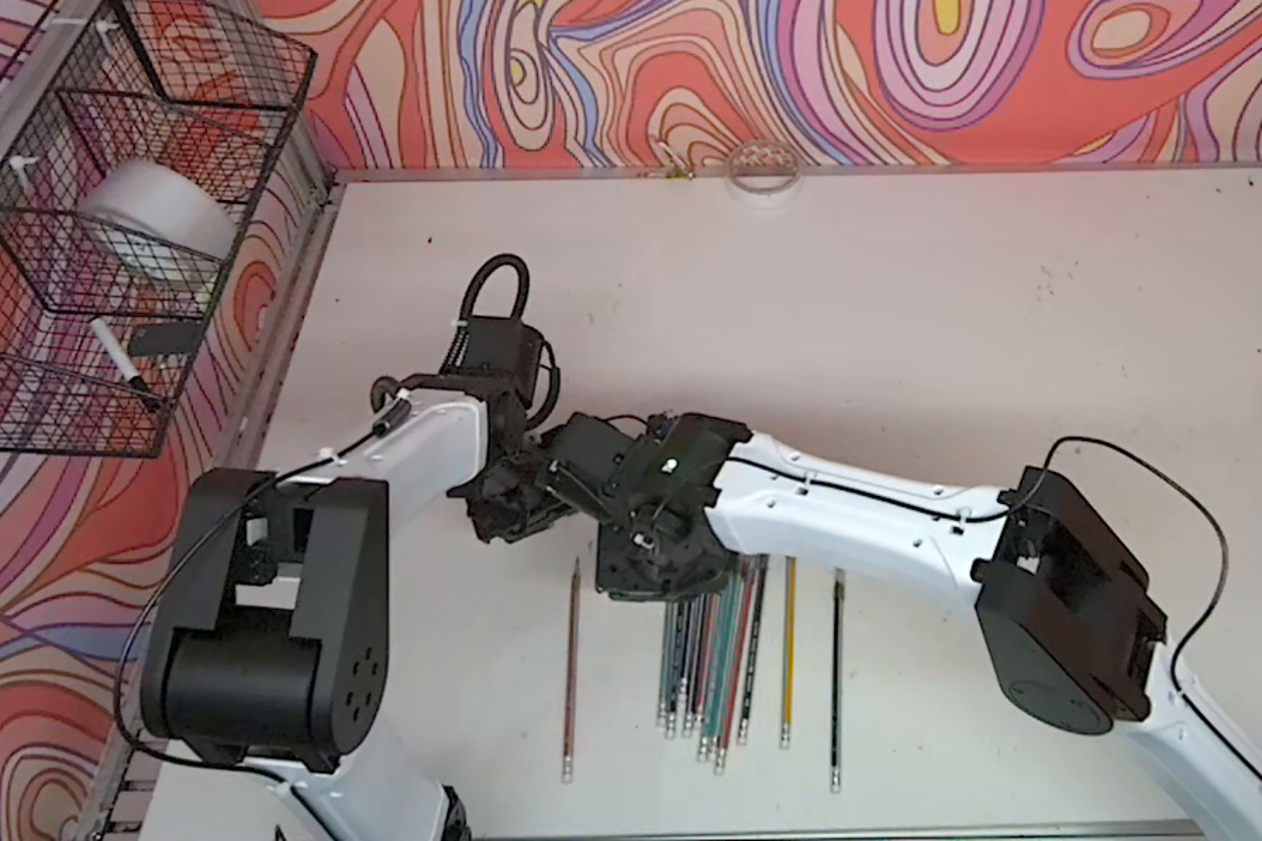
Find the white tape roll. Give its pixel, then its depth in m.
(158, 199), 0.759 m
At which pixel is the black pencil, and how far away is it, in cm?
(838, 599), 89.6 cm
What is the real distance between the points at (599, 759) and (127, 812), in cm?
37.5
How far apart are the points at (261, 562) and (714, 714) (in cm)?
43.6
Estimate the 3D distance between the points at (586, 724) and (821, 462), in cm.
37.7
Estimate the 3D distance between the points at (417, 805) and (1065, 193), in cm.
91.6
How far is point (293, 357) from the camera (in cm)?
107.1
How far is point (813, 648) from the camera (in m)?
0.88
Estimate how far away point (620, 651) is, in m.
0.87
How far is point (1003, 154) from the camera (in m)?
1.25
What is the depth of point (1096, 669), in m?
0.55
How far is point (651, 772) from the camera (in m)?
0.81
